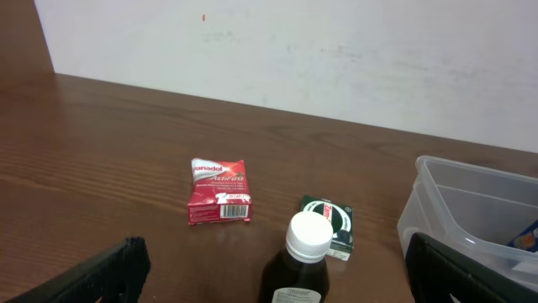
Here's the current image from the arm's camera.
The white cap @ (308, 236) has a width of 28 millimeters.
For the bottle @ (296, 274) versus the green Zam-Buk box @ (337, 213), closer to the camera is the bottle.
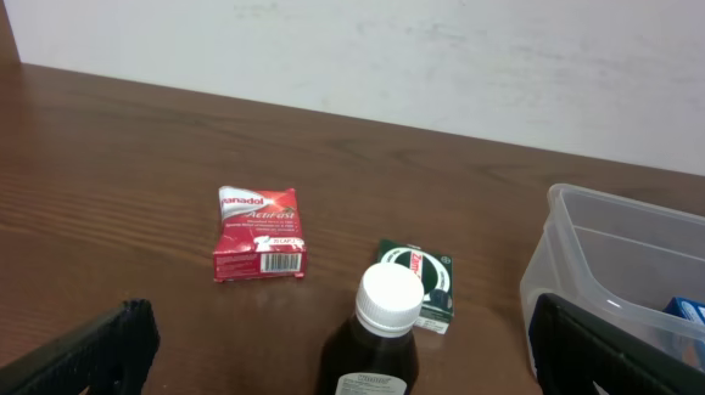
For the green Zam-Buk box @ (430, 265) versus the bottle @ (370, 354), closer to the camera is the bottle.
